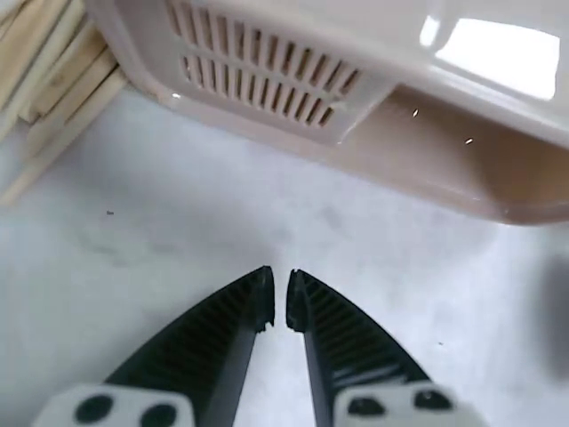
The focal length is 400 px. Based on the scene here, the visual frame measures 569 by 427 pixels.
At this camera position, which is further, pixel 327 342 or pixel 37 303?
pixel 37 303

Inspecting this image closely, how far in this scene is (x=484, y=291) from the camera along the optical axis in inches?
7.10

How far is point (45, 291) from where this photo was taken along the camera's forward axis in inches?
6.02

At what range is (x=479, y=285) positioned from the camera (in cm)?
18.0

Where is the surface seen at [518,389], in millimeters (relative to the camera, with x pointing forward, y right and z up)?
(177, 105, -80)

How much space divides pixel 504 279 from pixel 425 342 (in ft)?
0.154

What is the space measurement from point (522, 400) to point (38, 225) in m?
0.214

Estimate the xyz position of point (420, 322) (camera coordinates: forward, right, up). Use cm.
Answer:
(17.4, 6.0, -4.9)

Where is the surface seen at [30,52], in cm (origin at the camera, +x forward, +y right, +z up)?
(15.1, -9.3, 5.8)

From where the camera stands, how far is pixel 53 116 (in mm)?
155

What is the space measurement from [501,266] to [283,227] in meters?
0.101

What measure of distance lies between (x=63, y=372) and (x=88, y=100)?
0.341 ft

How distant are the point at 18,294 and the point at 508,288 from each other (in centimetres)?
20.2

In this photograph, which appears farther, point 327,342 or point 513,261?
point 513,261

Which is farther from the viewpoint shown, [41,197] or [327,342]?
[41,197]

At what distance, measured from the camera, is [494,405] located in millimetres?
173

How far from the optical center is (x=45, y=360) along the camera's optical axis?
151 mm

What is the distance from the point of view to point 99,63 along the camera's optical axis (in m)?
0.158

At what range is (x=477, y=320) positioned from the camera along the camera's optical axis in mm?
178

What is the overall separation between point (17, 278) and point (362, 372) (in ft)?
0.438

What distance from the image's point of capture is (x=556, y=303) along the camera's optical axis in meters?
0.185
